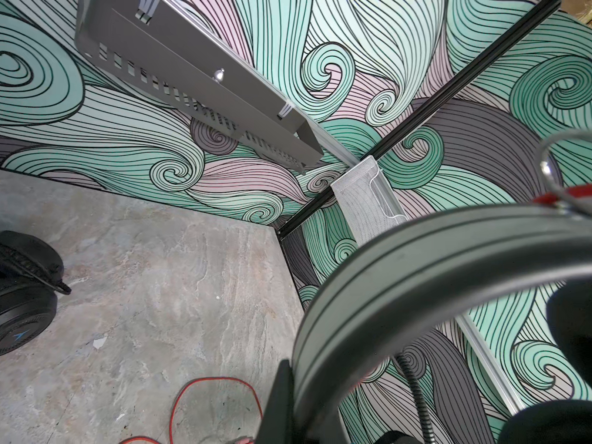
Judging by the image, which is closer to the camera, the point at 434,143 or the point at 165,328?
the point at 165,328

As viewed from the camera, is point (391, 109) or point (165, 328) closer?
point (165, 328)

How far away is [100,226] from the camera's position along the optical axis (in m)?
0.512

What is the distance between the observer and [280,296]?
0.785m

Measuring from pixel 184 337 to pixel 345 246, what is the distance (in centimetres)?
54.6

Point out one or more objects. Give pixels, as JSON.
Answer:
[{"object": "band", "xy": [446, 246]}]

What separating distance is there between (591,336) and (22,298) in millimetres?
500

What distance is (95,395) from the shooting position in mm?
371

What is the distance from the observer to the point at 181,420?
0.429 metres

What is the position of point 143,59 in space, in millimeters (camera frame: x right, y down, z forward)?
(-172, -171, 285)

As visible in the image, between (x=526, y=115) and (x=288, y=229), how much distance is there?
76.0 centimetres

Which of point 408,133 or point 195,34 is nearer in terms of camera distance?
point 195,34

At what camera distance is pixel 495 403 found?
1.839 feet

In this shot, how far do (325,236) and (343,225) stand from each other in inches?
3.18

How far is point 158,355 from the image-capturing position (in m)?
0.459

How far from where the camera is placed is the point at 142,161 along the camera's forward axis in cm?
57.0

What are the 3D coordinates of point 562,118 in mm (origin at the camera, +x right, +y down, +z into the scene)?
(600, -217, 566)

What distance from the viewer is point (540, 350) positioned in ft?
1.736
